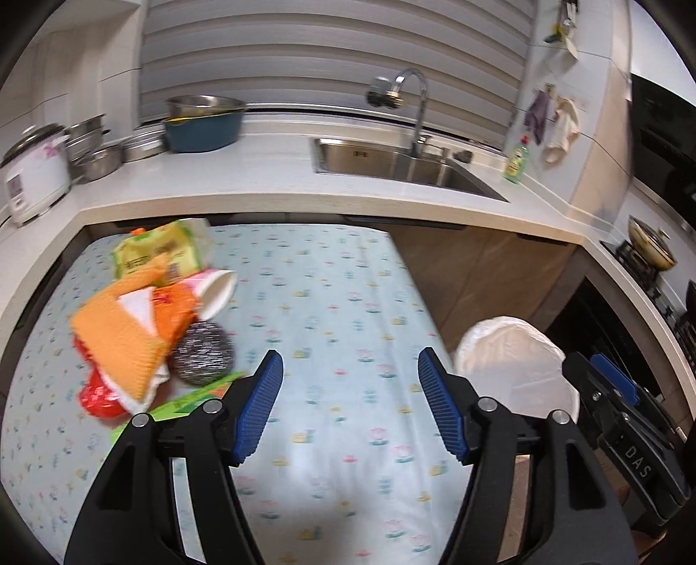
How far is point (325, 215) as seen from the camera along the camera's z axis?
20.18 inches

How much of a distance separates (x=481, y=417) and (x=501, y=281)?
839 millimetres

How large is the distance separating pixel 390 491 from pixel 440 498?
0.05 m

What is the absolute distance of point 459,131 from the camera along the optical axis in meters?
1.00

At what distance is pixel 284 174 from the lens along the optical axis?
0.53 m

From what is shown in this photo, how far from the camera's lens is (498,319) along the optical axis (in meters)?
0.40

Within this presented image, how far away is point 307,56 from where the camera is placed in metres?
0.71

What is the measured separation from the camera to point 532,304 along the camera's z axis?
920 millimetres

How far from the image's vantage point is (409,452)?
0.22 meters

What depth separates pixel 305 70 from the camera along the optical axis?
0.75m

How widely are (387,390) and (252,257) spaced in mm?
287

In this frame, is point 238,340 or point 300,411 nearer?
point 300,411

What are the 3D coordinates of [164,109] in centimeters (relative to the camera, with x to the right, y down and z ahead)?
(-73.2, -68.6, 70.3)

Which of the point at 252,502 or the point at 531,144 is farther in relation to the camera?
the point at 531,144

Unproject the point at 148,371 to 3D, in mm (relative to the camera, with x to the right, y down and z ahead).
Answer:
(-177, 79, 178)

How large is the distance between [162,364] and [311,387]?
0.15 metres

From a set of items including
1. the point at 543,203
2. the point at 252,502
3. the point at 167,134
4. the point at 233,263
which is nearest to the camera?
the point at 252,502

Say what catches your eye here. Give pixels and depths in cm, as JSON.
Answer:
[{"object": "yellow wrapper", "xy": [155, 250], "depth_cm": 28.4}]
